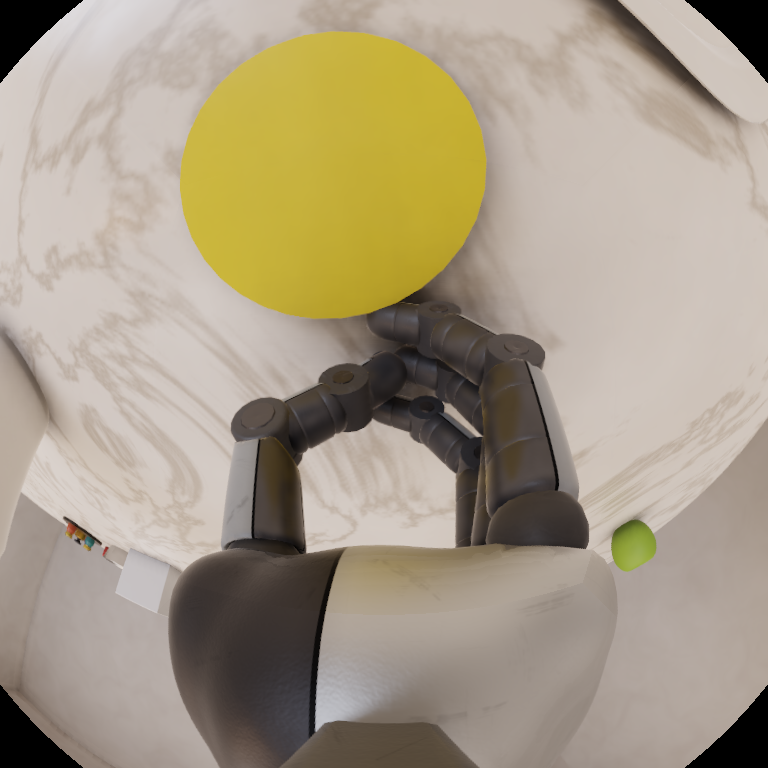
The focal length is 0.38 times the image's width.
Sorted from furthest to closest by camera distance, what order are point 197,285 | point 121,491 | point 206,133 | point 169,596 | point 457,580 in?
point 169,596 → point 121,491 → point 197,285 → point 206,133 → point 457,580

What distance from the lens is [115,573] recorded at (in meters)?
1.914

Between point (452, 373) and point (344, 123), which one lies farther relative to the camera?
point (452, 373)

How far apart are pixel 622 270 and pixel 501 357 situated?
10.6 centimetres

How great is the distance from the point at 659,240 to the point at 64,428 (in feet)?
1.711

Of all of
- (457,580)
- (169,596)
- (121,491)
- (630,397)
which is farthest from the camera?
(169,596)

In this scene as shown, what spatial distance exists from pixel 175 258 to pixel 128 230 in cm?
3.4

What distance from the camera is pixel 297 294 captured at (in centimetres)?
10.3

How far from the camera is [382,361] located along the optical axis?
0.115 metres

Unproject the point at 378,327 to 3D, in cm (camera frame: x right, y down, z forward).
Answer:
(-0.2, -2.1, 10.8)

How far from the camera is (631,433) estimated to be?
18.3 cm

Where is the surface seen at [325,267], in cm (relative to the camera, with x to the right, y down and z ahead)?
(-2.0, -4.1, 9.6)

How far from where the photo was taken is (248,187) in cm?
7.7

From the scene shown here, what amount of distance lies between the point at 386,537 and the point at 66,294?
341mm

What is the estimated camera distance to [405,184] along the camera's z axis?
0.078 m

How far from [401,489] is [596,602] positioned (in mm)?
195

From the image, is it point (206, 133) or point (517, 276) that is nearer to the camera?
point (206, 133)

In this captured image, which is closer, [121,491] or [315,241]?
[315,241]

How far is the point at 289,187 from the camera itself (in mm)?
77

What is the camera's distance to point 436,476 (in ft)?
0.658

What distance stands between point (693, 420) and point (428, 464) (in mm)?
291

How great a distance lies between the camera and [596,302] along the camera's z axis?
11.7 centimetres

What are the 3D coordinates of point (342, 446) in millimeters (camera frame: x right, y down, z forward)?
(-26, 39, 178)
